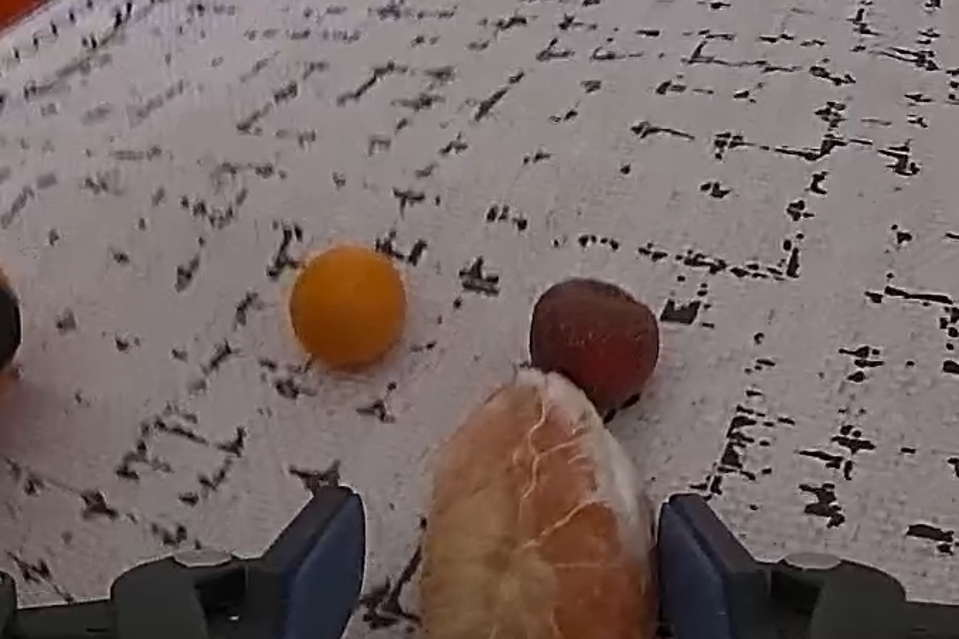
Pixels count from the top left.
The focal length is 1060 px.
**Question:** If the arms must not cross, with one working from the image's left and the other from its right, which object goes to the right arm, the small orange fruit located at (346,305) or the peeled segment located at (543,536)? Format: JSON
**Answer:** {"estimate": "the peeled segment"}

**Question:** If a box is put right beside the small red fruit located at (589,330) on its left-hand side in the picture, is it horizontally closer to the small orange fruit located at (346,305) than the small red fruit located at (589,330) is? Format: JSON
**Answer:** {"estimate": "yes"}

